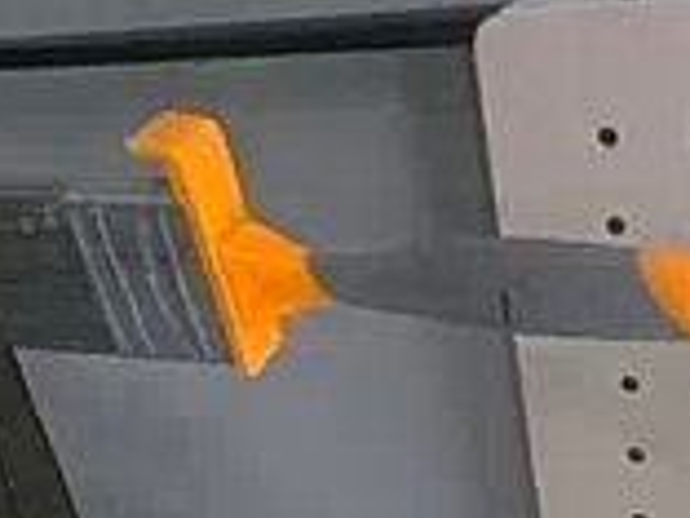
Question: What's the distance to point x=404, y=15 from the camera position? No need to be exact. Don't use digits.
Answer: Twelve inches

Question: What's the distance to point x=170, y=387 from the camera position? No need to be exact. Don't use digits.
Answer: Eighteen inches

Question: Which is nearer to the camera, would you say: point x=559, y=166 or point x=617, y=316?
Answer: Point x=617, y=316

